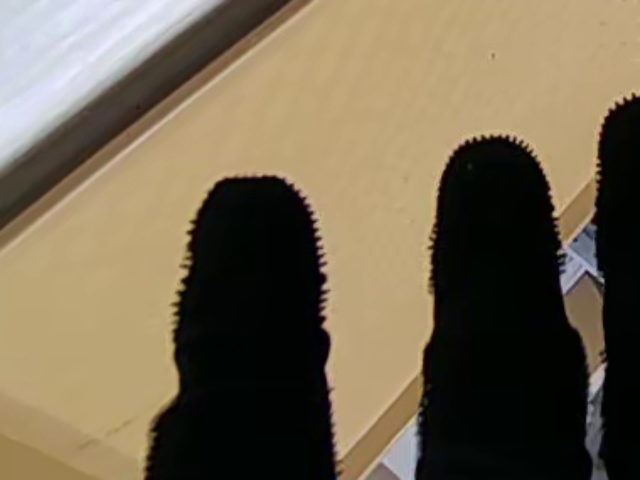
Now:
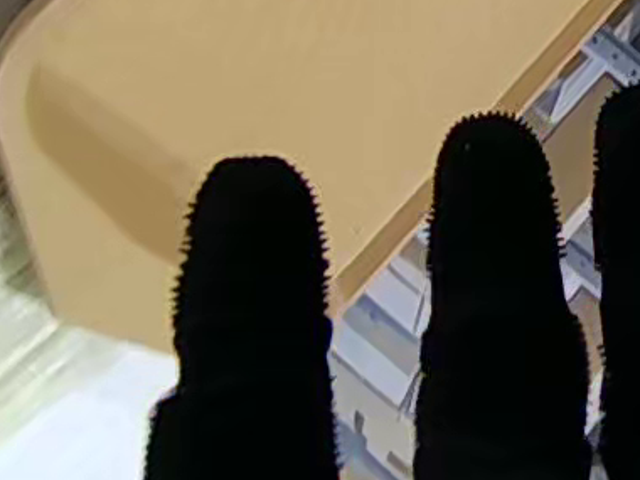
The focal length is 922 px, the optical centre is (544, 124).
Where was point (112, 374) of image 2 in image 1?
out of view
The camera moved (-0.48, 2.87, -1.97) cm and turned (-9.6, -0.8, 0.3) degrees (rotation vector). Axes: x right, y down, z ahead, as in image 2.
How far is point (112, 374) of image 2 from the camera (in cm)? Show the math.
Match in image 1: out of view, so can't triangulate
Estimated depth ≈ 29.8 cm
